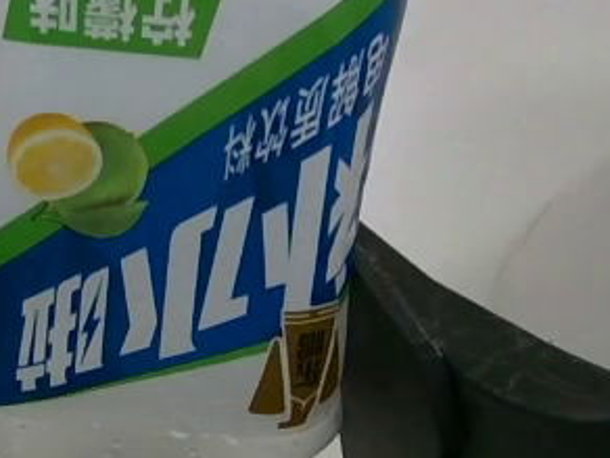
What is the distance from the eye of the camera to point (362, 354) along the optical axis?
12.0 centimetres

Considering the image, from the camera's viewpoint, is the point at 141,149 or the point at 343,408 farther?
the point at 343,408

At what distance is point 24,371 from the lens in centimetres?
10.1

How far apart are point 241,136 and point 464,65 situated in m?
0.39

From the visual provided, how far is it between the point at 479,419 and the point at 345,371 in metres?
0.05

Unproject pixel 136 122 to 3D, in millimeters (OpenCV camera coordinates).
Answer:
(-19, -12, 93)

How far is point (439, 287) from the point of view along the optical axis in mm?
110

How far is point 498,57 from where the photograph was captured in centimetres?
46.8

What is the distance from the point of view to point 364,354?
11.9 cm

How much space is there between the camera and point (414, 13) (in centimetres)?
46.4

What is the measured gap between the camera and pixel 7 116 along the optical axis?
91 mm

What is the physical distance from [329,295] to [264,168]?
2.2 centimetres

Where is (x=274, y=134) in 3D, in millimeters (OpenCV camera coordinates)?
(-4, -11, 99)

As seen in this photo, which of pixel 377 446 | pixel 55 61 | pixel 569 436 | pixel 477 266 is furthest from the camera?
pixel 477 266

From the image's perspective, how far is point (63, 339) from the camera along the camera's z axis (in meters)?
0.10

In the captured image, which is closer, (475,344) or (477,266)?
(475,344)

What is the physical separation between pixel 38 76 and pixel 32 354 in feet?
0.12

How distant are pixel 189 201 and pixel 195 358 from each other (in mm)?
20

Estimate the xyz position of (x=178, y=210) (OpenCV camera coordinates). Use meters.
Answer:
(-0.015, -0.002, 0.098)

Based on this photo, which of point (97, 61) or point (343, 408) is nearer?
point (97, 61)

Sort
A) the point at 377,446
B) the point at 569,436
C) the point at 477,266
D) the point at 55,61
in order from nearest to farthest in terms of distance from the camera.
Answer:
the point at 569,436 < the point at 55,61 < the point at 377,446 < the point at 477,266

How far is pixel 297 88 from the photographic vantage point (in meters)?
0.10
